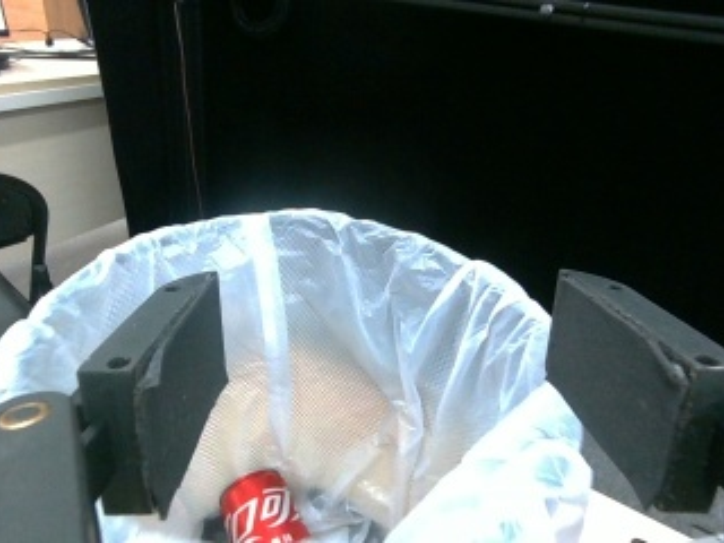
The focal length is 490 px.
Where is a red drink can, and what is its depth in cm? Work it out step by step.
Location: (263, 510)
Edges: (222, 506), (295, 506)
Apparent size = 295 - 222 = 73 px
Physical size ~ 5.5 cm
Depth = focal length * physical size / apparent size = 490 * 5.5 / 73 = 36.9 cm
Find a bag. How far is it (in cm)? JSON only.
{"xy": [358, 295], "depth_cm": 31.9}
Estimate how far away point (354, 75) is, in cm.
115.9
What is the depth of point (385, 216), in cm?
127.1
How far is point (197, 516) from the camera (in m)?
0.379
